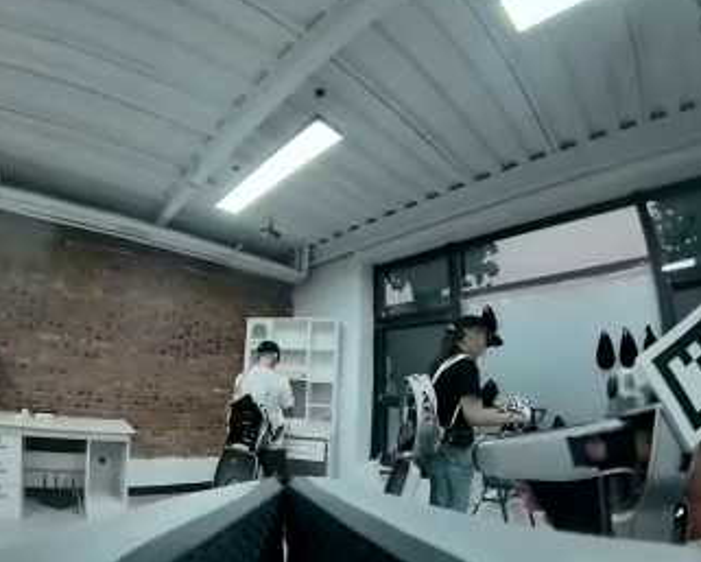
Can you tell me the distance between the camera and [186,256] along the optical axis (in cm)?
337.3

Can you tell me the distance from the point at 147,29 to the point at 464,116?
199.5 centimetres

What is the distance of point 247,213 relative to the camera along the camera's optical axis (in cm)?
331.1

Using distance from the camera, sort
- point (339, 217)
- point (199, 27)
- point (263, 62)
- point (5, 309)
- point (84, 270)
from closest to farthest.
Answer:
1. point (199, 27)
2. point (263, 62)
3. point (5, 309)
4. point (84, 270)
5. point (339, 217)

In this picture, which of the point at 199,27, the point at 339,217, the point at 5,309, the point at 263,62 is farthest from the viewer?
the point at 339,217

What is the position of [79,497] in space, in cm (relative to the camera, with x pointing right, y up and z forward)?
(-223.3, -181.7, 185.0)

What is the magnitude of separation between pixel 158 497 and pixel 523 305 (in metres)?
3.885

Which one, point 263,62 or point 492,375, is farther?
point 492,375

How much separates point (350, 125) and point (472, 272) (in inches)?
71.28

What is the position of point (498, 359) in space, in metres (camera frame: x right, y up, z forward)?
(1.338, -0.674, 2.849)

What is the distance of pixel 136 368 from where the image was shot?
271.6cm

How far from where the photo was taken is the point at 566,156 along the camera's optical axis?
2397 millimetres

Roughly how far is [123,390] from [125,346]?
433 millimetres

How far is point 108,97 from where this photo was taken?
5.555 feet

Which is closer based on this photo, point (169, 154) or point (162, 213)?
point (169, 154)

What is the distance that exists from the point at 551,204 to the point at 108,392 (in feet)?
14.012

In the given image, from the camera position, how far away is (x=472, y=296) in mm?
3151

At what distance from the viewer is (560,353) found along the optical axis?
252.6cm

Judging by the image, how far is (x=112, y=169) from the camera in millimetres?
2380

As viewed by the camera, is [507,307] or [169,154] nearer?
[169,154]

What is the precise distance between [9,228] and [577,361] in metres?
5.003

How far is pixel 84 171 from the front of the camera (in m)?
2.316

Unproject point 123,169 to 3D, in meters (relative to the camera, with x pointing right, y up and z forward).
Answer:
(-1.918, 1.025, 2.407)
